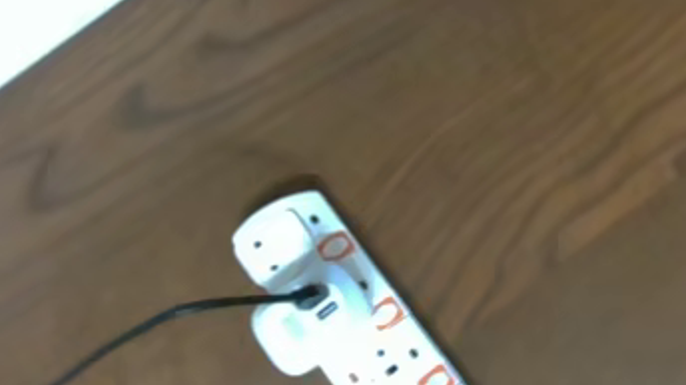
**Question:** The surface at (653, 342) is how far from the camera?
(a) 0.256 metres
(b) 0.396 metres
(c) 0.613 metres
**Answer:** b

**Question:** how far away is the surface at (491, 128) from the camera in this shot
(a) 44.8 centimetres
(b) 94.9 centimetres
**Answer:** a

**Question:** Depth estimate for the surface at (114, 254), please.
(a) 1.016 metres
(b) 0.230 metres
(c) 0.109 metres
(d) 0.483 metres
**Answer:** d

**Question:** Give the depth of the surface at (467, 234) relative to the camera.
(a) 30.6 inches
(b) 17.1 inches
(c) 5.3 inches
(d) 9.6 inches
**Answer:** b

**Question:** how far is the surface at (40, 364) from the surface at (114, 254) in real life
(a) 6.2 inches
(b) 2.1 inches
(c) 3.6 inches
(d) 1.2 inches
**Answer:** c

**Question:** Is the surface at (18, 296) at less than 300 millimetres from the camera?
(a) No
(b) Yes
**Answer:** a

